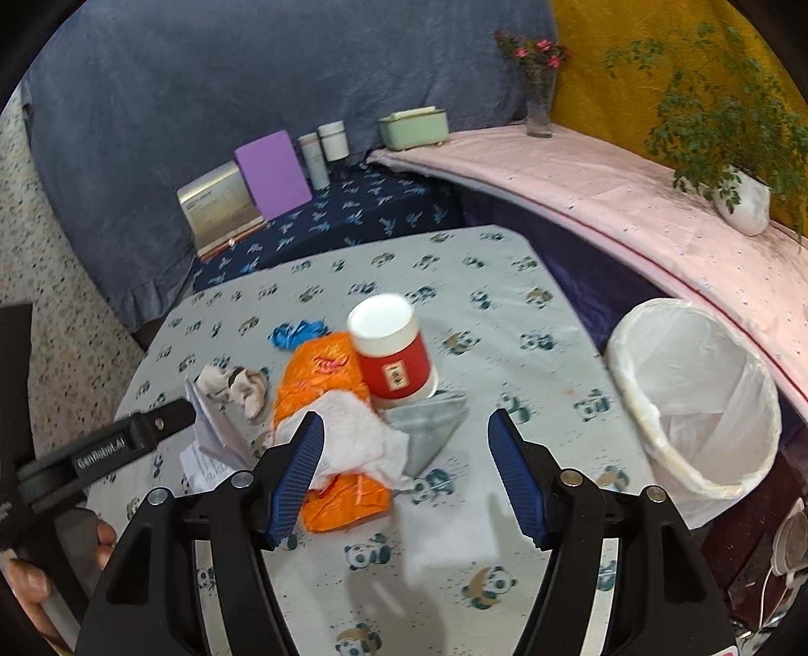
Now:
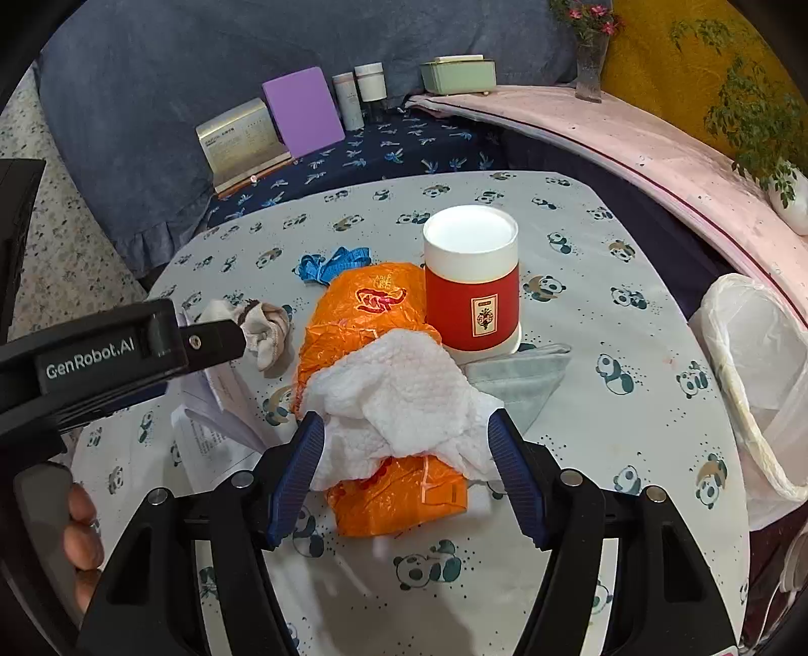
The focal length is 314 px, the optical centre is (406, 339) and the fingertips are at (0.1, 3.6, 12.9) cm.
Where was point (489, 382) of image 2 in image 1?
[399, 422]
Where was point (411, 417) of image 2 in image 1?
[344, 448]
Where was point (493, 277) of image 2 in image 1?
[398, 349]
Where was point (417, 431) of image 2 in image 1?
[348, 457]
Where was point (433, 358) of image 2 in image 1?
[356, 408]
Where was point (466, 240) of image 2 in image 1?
[374, 327]
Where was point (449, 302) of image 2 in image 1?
[370, 368]
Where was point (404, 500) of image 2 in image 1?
[347, 504]
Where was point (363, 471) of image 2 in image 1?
[319, 485]
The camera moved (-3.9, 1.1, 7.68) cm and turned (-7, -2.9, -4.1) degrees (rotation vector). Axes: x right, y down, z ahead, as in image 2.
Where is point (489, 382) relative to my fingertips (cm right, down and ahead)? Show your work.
In image 1: (399, 422)
Lens distortion: small
With the camera's turn undone = (399, 422) rotated by (7, 2.9, 4.1) degrees = (410, 382)
Disparity in x = 410 − 489 = -79 px
Pixels from centre = 410 − 406 = 4 px
Depth = (focal length × move right − pixels from centre × move ahead) / disparity = (314 × (-3.9) − 4 × 7.68) / (-79) = (-1224.6 − 30.72) / (-79) = -1255.32 / (-79) = 15.9 cm
Right of the camera = (x − centre x) × depth / focal length = (489 − 406) × 15.9 / 314 = 4.2 cm
Down from the camera = (y − centre y) × depth / focal length = (382 − 339) × 15.9 / 314 = 2.2 cm
Offset = (right, down, depth) − fingertips = (4.2, 2.2, 15.9) − (0.1, 3.6, 12.9) = (4.1, -1.4, 3.0) cm
Would the fingertips close on that exact spot? no
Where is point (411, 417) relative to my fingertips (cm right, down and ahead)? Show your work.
In image 1: (344, 448)
Lens distortion: too large to triangulate
Estimated depth ≈ 12.6 cm
Right of the camera = (x − centre x) × depth / focal length = (411 − 406) × 12.6 / 314 = 0.2 cm
Down from the camera = (y − centre y) × depth / focal length = (417 − 339) × 12.6 / 314 = 3.1 cm
Offset = (right, down, depth) − fingertips = (0.2, 3.1, 12.6) − (0.1, 3.6, 12.9) = (0.1, -0.5, -0.3) cm
Would the fingertips close on that exact spot? yes
